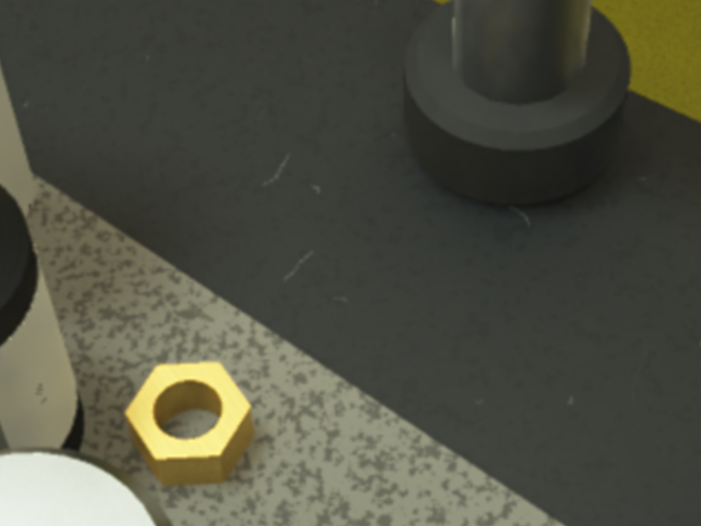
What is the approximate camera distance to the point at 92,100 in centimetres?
58.4

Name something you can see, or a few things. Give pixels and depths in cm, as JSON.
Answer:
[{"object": "nut", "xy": [176, 398], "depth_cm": 49.9}]

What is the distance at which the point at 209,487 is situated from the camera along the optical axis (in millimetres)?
490

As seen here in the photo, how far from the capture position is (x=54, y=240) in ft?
1.79

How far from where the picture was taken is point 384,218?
549mm

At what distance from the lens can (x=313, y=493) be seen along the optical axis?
48.8cm

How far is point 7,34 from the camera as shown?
60.5 cm
